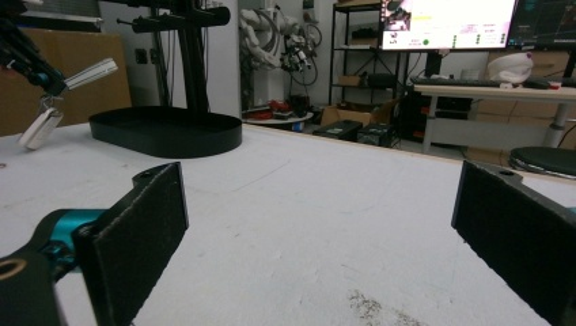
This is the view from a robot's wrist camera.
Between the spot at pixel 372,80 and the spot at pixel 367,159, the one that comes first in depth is the spot at pixel 367,159.
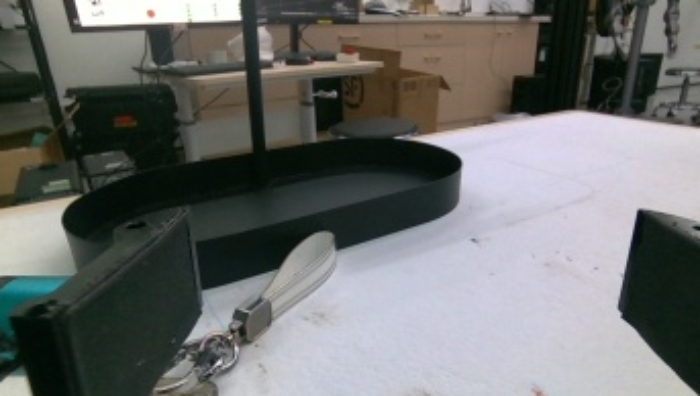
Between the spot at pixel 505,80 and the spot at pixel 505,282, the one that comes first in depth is the spot at pixel 505,282.
